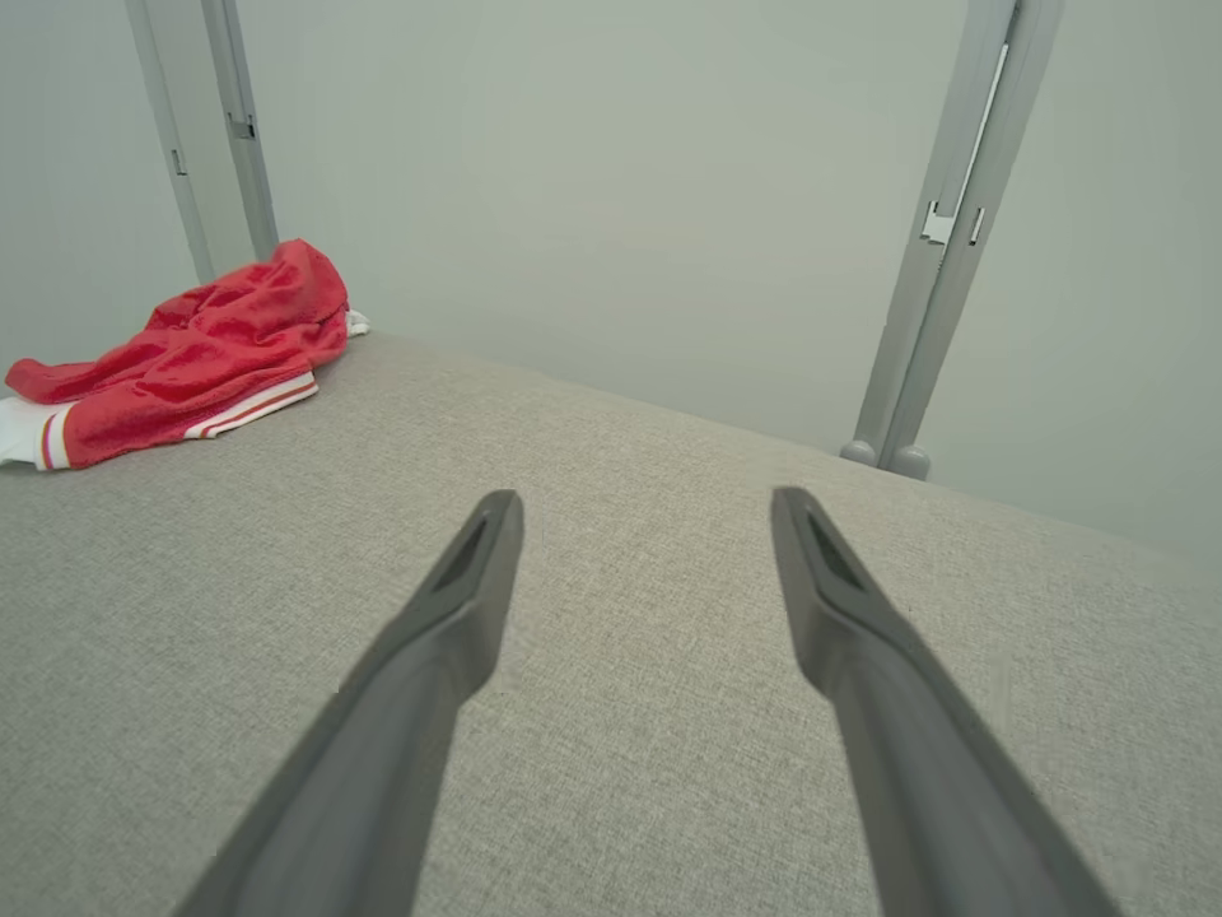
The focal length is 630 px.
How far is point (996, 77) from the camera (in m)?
0.522
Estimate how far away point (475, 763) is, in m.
0.211
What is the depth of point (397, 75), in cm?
77.0
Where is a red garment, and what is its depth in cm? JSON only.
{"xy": [213, 367], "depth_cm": 39.0}
